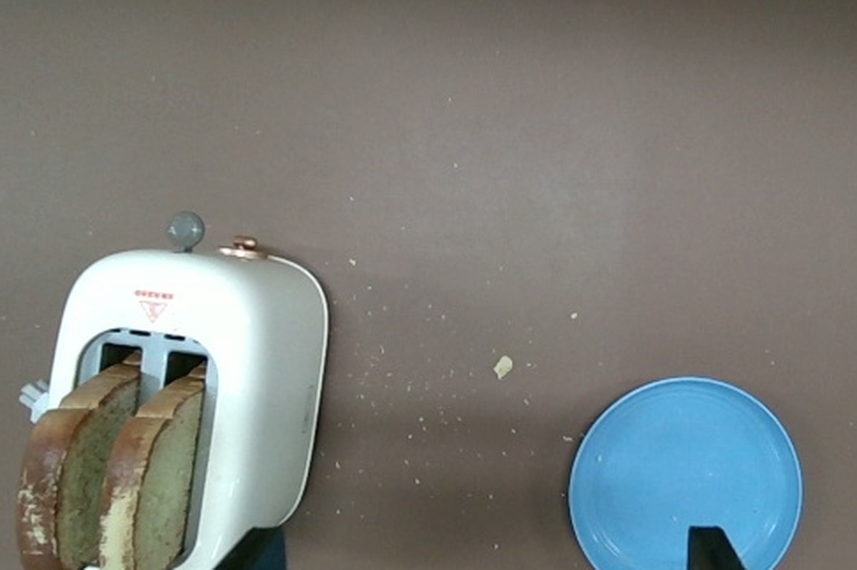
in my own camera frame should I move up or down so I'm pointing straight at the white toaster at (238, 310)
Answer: up
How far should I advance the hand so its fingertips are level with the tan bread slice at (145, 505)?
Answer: about 19.6 cm
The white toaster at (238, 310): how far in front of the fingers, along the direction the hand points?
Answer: about 26.6 cm
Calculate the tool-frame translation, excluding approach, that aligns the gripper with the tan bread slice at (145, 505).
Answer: left 20.0 cm, down 7.6 cm
